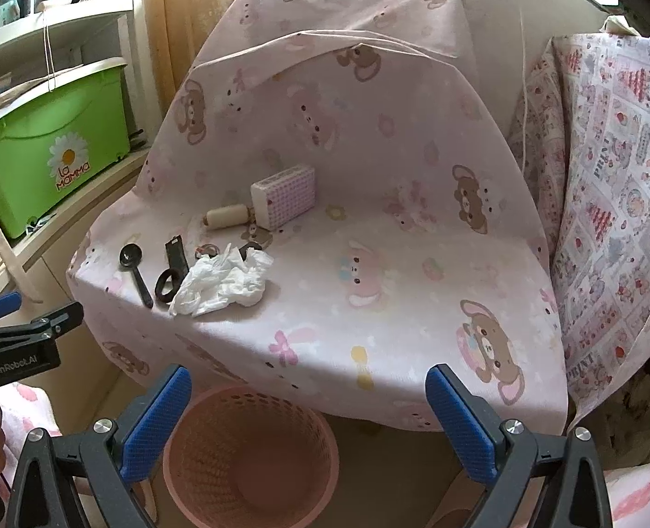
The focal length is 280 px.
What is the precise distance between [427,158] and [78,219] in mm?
641

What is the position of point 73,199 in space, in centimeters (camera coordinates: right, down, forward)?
(-52.5, -15.2, 40.7)

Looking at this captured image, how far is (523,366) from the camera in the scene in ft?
0.568

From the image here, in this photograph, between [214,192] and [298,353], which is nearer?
[298,353]

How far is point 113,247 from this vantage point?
0.978ft

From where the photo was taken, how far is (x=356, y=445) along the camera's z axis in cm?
47.5

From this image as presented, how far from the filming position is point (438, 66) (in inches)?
9.38

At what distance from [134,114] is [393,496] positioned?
1080 mm

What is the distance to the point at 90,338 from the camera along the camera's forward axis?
472mm

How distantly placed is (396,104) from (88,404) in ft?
2.827

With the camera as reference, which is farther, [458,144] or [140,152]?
[140,152]

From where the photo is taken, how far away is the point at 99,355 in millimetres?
503

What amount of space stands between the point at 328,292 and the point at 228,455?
0.435 m

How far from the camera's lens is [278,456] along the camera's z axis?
0.463 meters

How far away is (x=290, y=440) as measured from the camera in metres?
0.473

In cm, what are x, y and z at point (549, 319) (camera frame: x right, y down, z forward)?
(22.0, 4.8, 20.7)

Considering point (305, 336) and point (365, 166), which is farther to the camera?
point (365, 166)

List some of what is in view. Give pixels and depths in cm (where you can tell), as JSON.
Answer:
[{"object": "thread spool", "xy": [227, 217]}, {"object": "black ring", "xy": [167, 285]}, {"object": "flat black strip", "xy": [176, 253], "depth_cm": 27.5}, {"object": "black spoon", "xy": [132, 264], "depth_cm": 26.2}, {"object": "green plastic tub", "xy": [43, 154]}, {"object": "pink mesh bin", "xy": [250, 467]}]
